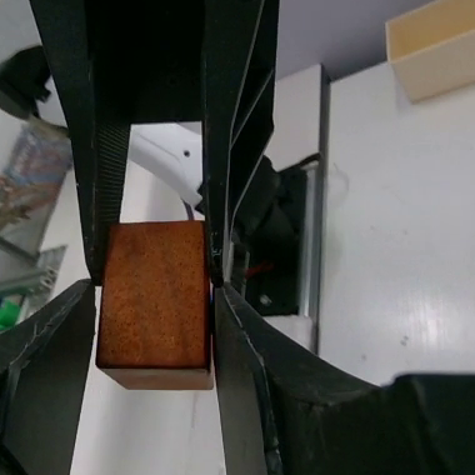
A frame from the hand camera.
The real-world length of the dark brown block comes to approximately 4.7 centimetres.
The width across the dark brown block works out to 2.9 centimetres.
